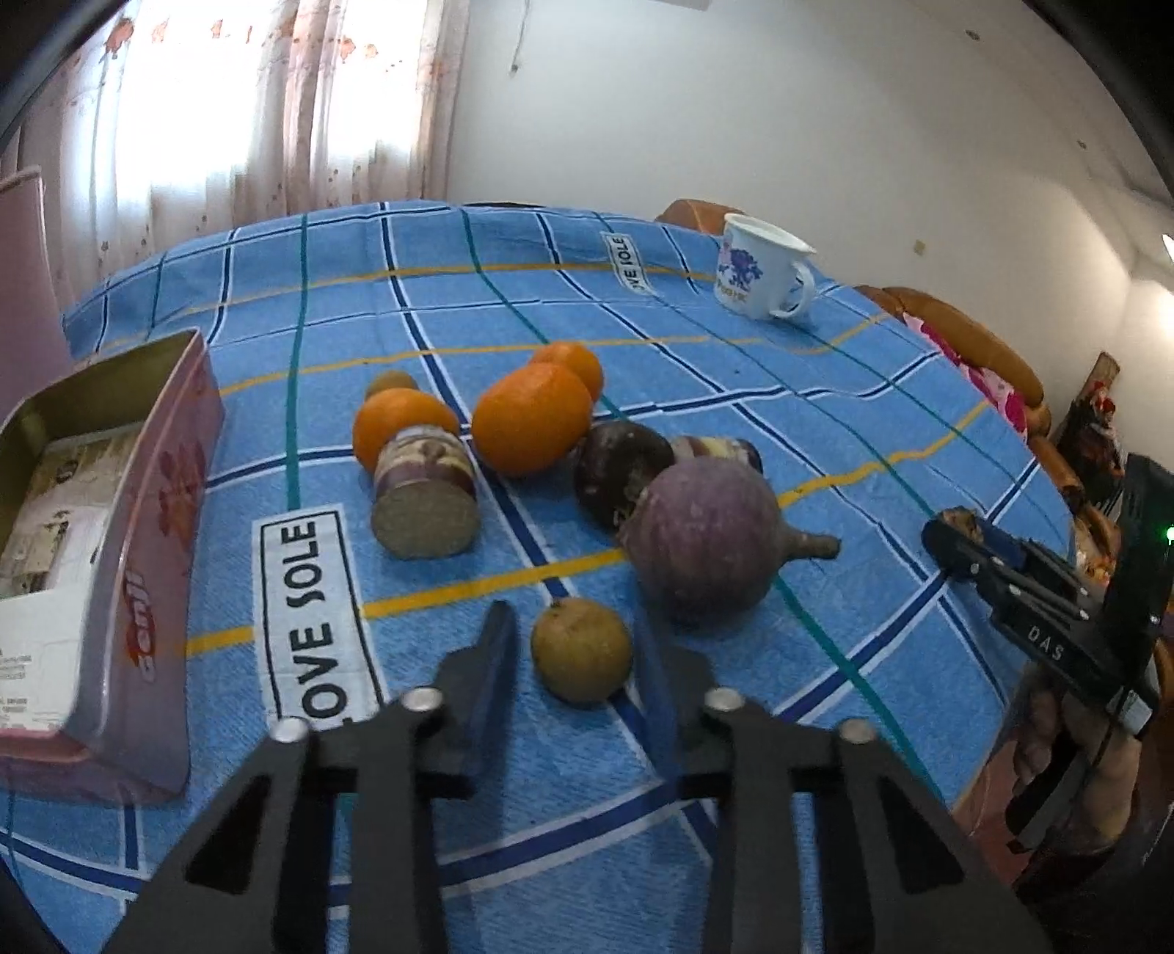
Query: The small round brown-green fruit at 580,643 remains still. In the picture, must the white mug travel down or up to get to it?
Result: Down
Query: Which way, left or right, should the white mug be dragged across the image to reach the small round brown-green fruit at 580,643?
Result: Left
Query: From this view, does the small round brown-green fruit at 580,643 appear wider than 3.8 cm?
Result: No
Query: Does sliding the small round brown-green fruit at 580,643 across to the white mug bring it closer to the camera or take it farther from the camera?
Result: Farther
